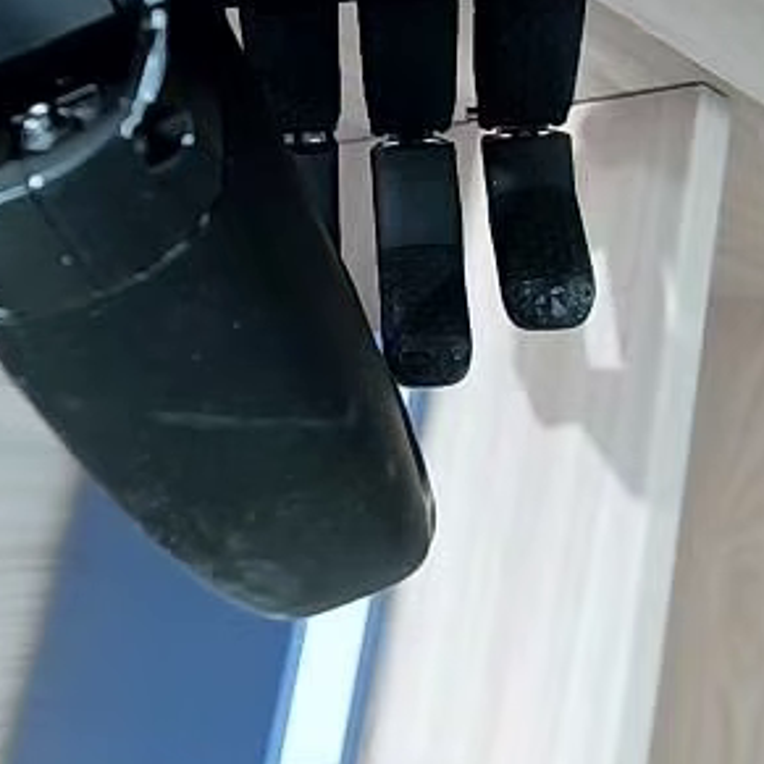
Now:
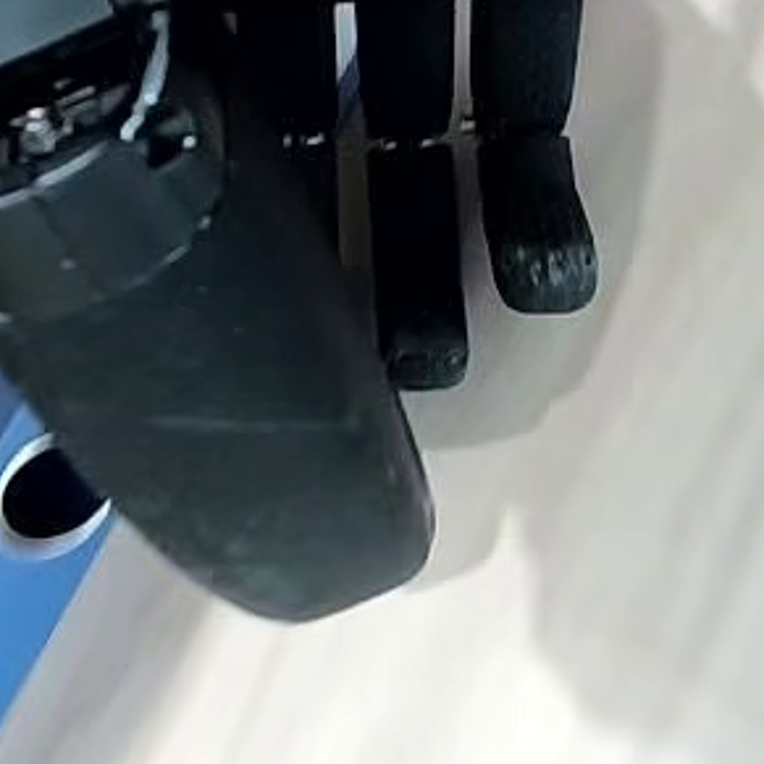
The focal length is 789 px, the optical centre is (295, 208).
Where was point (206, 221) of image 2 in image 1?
on the gripper
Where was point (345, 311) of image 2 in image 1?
on the gripper
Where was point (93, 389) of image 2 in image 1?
on the gripper
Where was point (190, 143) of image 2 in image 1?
on the gripper
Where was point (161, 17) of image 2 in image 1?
on the gripper
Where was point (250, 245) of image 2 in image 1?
on the gripper
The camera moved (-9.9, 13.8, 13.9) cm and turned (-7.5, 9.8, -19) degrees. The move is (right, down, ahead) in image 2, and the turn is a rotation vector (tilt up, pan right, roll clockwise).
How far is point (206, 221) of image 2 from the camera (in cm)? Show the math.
Match in image 1: it moves with the camera, so can't triangulate
Depth by eye ≈ 6.0 cm
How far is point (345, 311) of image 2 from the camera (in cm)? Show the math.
Match in image 1: it moves with the camera, so can't triangulate
Depth by eye ≈ 7.6 cm
